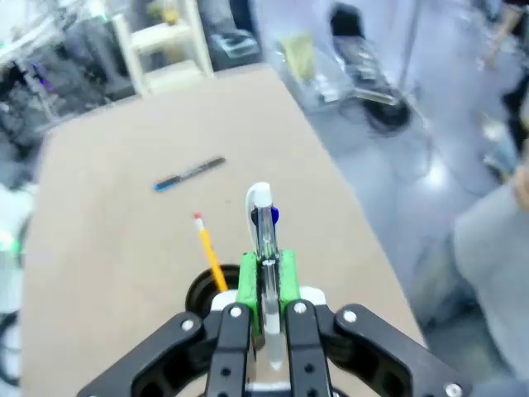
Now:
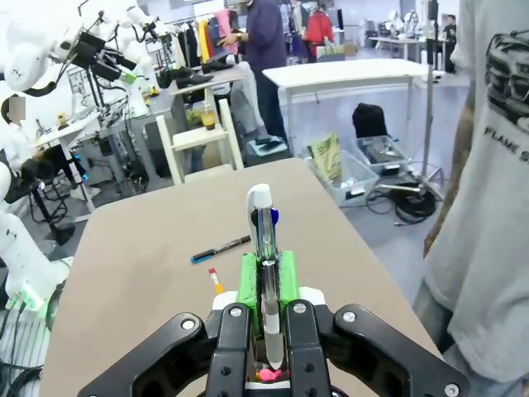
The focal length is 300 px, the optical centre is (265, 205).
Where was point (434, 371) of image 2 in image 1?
on the gripper
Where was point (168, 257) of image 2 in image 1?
[130, 187]
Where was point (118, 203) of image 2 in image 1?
[74, 122]
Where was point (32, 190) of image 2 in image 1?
out of view
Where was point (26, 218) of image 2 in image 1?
out of view
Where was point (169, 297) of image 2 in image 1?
[135, 235]
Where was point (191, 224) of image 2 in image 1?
[153, 145]
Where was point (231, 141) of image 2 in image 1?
[196, 37]
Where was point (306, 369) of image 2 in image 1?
on the gripper
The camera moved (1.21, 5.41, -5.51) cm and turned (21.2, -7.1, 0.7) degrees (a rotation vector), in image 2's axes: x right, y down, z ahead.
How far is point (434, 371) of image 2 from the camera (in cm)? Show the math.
Match in image 1: it moves with the camera, so can't triangulate
Estimated depth ≈ 6.6 cm
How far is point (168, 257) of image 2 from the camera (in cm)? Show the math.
Match in image 1: (130, 187)
Lens distortion: too large to triangulate
Estimated depth ≈ 54.6 cm
